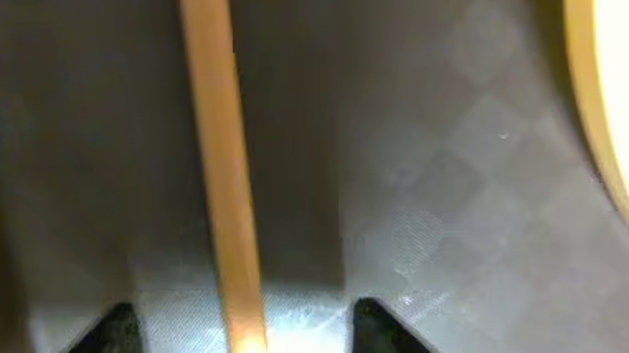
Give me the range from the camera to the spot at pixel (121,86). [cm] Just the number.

9

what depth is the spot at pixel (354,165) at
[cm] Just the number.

10

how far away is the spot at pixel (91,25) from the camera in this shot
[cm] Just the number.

9

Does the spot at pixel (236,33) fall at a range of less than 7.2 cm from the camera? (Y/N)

N.

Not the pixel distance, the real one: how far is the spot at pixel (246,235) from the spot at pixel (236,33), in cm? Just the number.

4

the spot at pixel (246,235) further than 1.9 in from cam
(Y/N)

Y.

